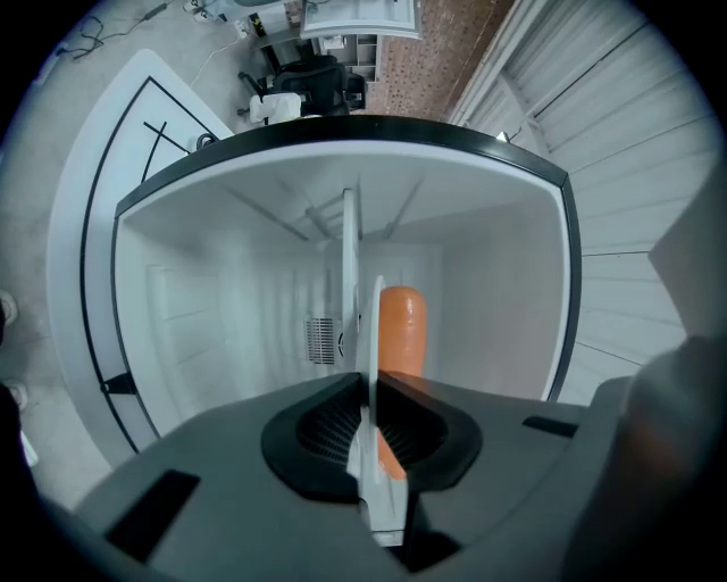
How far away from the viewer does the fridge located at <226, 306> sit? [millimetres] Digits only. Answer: 266
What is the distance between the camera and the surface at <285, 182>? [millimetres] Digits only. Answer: 97
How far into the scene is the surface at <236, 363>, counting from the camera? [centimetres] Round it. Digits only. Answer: 28
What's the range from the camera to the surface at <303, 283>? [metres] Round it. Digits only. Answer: 0.28
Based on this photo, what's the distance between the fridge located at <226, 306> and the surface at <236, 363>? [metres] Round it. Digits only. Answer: 0.12
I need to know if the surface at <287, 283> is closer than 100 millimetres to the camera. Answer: no
